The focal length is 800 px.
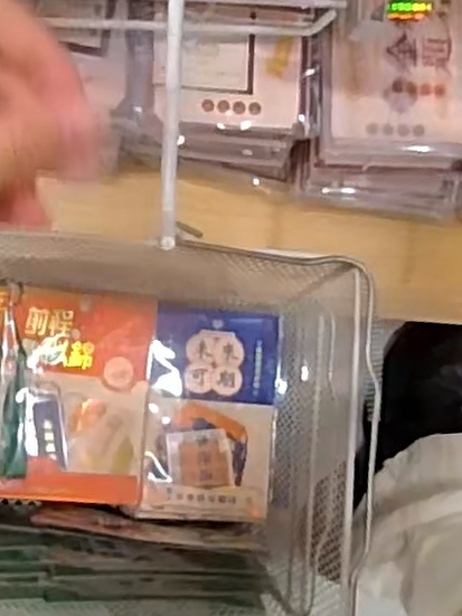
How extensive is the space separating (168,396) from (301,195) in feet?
0.616

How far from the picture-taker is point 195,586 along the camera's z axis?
0.518 m

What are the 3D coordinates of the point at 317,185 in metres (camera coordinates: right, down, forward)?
(0.062, -0.090, 0.600)

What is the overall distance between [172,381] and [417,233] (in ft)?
0.798

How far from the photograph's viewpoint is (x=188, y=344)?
0.550 m

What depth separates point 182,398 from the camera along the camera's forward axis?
55.1cm

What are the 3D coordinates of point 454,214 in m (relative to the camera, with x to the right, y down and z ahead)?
(0.173, -0.073, 0.647)

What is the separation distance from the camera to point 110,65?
0.526 m

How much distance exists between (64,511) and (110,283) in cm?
15.2

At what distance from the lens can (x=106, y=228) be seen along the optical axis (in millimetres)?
606

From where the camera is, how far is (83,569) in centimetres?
49.1

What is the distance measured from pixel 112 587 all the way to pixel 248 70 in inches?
13.85

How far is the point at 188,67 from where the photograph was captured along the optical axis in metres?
0.536

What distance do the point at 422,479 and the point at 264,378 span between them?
0.143 m

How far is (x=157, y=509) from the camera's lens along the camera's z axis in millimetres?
536

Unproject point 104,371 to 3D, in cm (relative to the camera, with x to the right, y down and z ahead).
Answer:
(-8.5, 4.3, 52.8)

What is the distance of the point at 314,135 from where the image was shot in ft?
1.839
